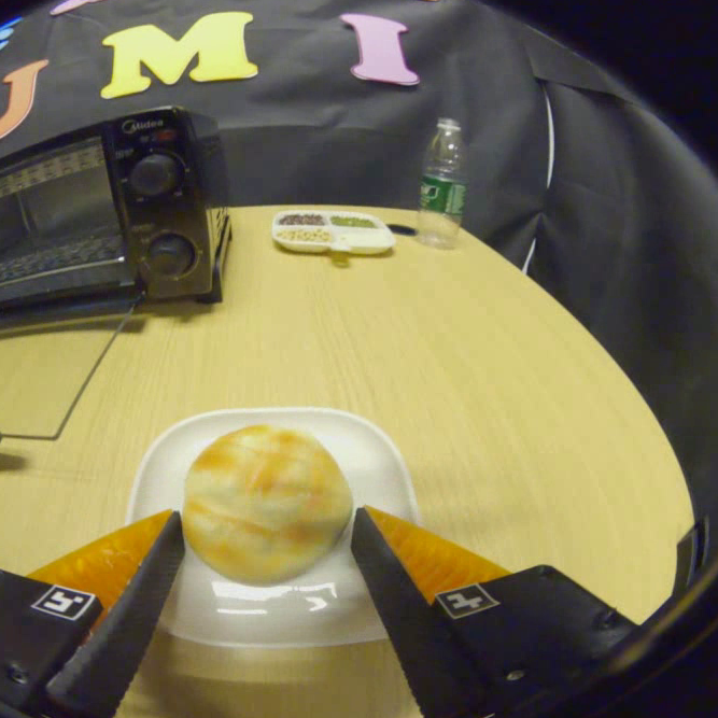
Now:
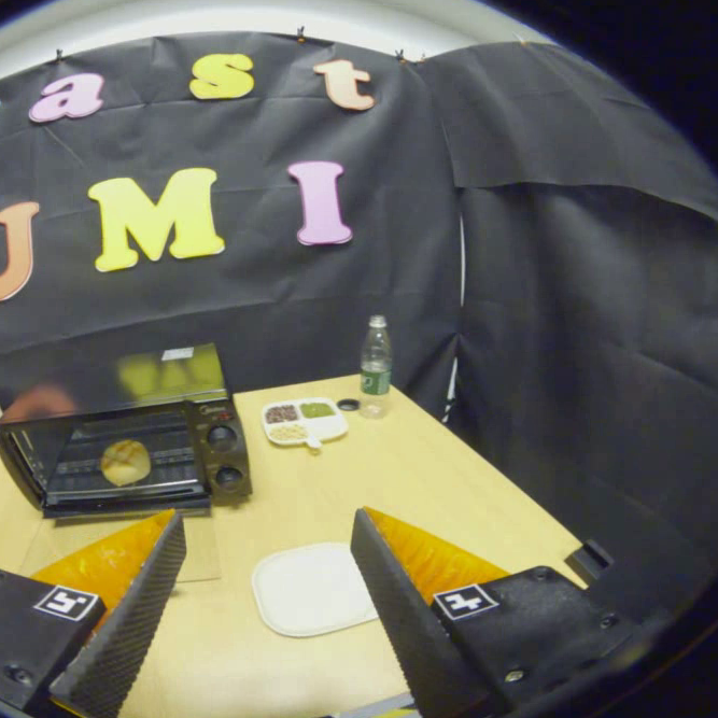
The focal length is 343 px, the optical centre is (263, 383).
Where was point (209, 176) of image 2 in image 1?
[244, 17]
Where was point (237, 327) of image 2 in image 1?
[267, 150]
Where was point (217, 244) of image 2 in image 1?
[249, 70]
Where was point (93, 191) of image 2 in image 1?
[108, 39]
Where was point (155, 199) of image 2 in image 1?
[177, 37]
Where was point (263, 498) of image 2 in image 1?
[239, 311]
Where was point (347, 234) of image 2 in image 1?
[413, 78]
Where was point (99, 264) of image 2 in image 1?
[105, 92]
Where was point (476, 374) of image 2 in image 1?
[558, 260]
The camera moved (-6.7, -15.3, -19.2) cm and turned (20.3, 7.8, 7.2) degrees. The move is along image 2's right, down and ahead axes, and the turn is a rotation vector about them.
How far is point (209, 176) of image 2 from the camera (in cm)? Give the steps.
Match in image 1: (244, 17)
Lens distortion: too large to triangulate
Depth by eye ≈ 77.7 cm
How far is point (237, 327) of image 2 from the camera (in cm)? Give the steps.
Match in image 1: (267, 150)
Lens distortion: too large to triangulate
Depth by eye ≈ 92.5 cm
